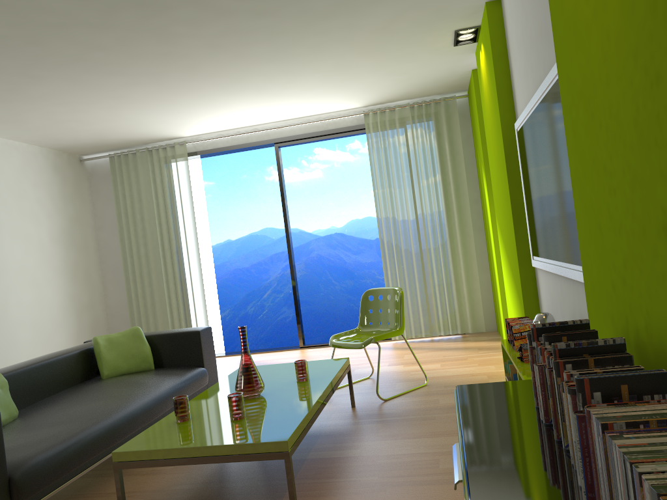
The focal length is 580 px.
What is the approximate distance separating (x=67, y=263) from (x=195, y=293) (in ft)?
4.81

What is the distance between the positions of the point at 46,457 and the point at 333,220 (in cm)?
1045

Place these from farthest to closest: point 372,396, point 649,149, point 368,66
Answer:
point 368,66 > point 372,396 > point 649,149

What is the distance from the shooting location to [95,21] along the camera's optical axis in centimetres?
344

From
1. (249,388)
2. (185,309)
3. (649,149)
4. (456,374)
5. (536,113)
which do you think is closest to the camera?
(649,149)

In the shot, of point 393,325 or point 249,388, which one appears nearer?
point 249,388

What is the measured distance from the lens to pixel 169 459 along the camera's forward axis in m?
2.50

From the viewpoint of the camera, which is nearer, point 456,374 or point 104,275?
point 456,374

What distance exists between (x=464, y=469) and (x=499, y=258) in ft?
14.2

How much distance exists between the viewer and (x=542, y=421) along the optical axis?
1.56 meters

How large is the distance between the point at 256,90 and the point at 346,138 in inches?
304

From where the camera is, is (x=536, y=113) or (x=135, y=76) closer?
(x=536, y=113)

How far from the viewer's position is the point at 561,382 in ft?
4.12

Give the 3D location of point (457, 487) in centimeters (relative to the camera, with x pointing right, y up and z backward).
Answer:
(55, -105, -255)

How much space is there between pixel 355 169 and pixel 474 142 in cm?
671

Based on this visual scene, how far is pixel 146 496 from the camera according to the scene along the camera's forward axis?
2.89 metres

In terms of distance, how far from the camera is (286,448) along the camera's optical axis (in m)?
2.40

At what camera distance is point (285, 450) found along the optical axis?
2.40 m

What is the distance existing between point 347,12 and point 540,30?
1432 mm

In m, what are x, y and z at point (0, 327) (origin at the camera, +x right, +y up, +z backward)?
(-3.15, -0.73, -5.47)

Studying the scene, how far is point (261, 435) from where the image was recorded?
2.52 meters

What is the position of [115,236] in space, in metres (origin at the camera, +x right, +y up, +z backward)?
(-2.69, 0.17, -7.13)

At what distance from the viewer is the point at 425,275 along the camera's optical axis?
634 cm
